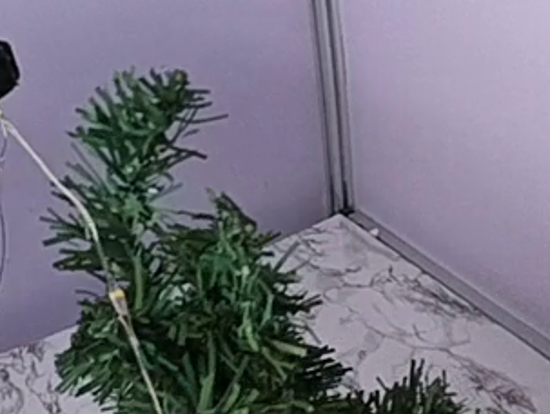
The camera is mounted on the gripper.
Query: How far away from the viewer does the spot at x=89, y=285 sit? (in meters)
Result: 0.80 m
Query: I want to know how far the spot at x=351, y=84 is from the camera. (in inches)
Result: 34 in
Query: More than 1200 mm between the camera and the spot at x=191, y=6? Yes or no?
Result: no
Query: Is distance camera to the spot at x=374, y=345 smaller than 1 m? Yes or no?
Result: yes
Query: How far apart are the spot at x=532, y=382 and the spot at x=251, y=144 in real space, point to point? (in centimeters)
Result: 48 cm
